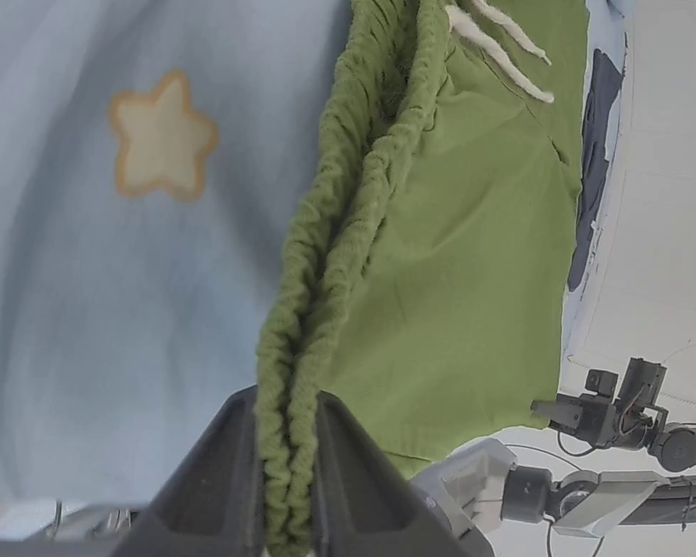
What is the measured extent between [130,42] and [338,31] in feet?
0.268

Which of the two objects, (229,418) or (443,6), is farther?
(443,6)

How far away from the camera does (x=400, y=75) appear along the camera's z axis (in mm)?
115

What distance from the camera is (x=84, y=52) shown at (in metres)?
0.065

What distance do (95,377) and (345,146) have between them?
105mm

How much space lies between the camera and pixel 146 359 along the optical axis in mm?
109

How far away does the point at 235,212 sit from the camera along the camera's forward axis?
11.6cm

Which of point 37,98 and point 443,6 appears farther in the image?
point 443,6

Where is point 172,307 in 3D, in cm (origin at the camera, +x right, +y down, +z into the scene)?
(-5.5, 1.1, 11.0)

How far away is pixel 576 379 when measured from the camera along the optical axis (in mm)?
891

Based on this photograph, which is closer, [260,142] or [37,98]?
[37,98]

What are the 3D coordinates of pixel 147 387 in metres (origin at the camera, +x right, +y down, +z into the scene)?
(-0.065, 0.039, 0.112)

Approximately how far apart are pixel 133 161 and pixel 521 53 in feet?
0.878

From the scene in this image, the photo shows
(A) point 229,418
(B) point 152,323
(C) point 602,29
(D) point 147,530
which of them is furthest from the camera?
(C) point 602,29

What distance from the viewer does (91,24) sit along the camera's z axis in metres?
0.063

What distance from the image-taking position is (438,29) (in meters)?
0.115

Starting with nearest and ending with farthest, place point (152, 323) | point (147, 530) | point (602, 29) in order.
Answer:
point (147, 530) → point (152, 323) → point (602, 29)

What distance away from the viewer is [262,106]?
11.0 centimetres

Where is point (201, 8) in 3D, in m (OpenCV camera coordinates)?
(-0.041, -0.078, 0.083)

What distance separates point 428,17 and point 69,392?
0.573ft

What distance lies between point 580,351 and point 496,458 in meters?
0.531

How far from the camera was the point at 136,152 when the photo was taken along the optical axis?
86 millimetres
